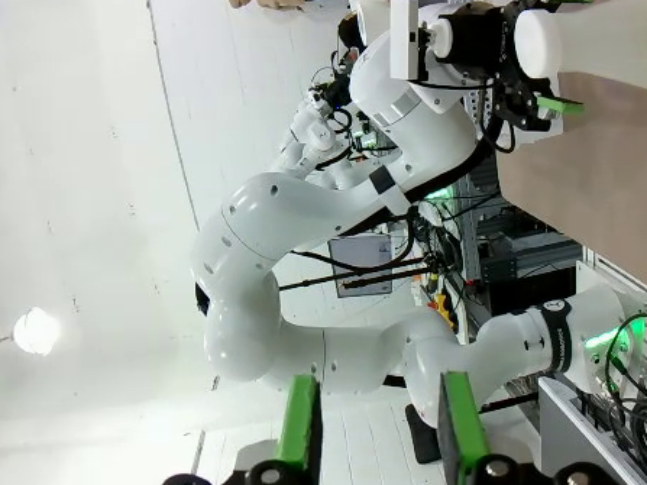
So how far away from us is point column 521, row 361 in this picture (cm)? about 77.8 cm
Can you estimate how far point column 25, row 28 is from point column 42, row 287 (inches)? about 89.7 in
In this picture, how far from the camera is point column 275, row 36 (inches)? about 161.5 in
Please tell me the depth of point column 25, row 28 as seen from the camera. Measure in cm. about 374.6 cm
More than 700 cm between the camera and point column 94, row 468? no
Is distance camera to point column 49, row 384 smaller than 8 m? yes
